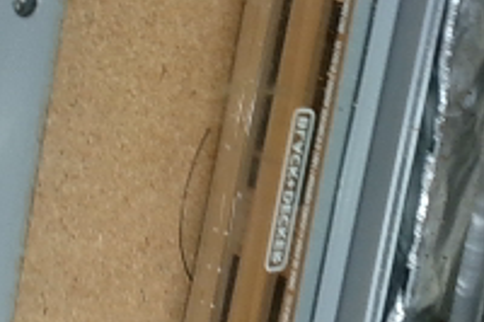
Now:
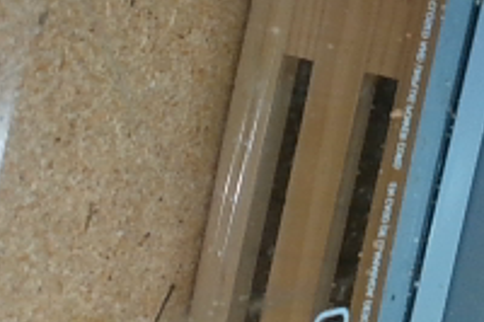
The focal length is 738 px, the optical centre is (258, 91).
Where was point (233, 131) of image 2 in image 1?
[245, 31]
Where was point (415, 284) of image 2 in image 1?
[354, 104]
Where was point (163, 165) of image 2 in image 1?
[203, 48]
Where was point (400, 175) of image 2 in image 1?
[343, 37]
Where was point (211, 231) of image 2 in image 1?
[232, 95]
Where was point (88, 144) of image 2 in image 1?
[162, 27]
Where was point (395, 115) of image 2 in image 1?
[341, 2]
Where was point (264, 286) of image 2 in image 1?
[267, 126]
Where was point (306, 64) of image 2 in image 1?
out of view
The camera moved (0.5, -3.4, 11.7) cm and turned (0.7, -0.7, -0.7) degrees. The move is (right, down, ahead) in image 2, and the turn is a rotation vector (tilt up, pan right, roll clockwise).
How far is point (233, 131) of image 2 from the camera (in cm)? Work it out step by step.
In image 1: (245, 31)
Lens distortion: small
Without the rotation = (245, 31) rotated by (-0.7, 0.7, 0.7) degrees = (255, 40)
Shift in y = 40 − 131 = -91 px
Pixels from centre = 40 − 91 = -51 px
Depth = (focal length × move down − pixels from centre × move ahead) ÷ shift = (738 × (-3.4) − (-51) × 11.7) ÷ (-91) = (-2509.2 − (-596.7)) ÷ (-91) = -1912.5 ÷ (-91) = 21.0 cm
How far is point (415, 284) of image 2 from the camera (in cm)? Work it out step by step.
In image 1: (354, 104)
Lens distortion: small
Without the rotation = (354, 104) rotated by (-0.7, 0.7, 0.7) degrees = (363, 114)
Shift in y = 114 − 284 = -170 px
Pixels from centre = 114 − 91 = 23 px
Depth = (focal length × move down − pixels from centre × move ahead) ÷ shift = (738 × (-3.4) − 23 × 11.7) ÷ (-170) = (-2509.2 − 269.1) ÷ (-170) = -2778.3 ÷ (-170) = 16.3 cm
